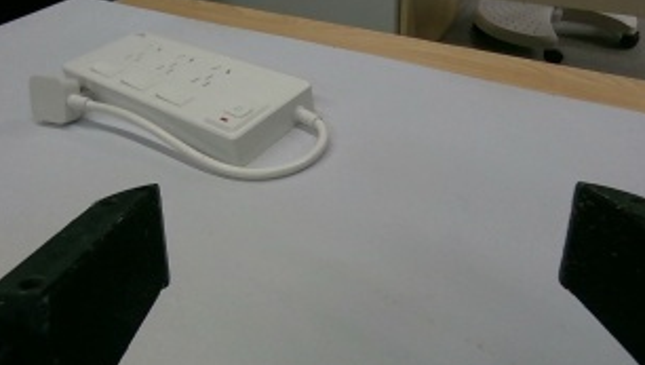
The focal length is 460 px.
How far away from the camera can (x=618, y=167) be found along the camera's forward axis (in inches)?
11.23

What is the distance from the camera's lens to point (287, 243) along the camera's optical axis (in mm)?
254

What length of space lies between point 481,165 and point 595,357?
0.133 m

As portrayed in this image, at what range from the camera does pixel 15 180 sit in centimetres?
31.4

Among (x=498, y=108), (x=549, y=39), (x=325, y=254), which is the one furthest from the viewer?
(x=549, y=39)

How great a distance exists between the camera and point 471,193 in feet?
0.908

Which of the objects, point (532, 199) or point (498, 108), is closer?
point (532, 199)

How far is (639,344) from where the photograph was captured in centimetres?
8.0

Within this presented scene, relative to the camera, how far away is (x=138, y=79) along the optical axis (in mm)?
362

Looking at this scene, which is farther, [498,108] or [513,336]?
[498,108]

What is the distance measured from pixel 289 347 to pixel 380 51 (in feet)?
1.155

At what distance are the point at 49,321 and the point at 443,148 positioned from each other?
28.0 cm

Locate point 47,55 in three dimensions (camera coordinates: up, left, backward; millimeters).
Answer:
(133, 288, -476)

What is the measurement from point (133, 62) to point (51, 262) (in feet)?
1.186

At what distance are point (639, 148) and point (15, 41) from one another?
0.611m

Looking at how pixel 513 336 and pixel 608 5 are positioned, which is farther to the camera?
pixel 608 5

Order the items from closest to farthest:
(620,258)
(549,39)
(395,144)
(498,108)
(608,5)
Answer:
(620,258), (395,144), (498,108), (608,5), (549,39)

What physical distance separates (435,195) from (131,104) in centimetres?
23.6

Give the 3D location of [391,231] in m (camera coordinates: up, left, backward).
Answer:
(-0.027, -0.038, -0.257)

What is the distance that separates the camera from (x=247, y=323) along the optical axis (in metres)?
0.217

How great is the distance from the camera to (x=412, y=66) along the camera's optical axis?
16.01 inches

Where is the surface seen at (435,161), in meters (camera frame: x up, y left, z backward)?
(0.014, -0.074, -0.301)

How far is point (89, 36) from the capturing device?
50.5 cm
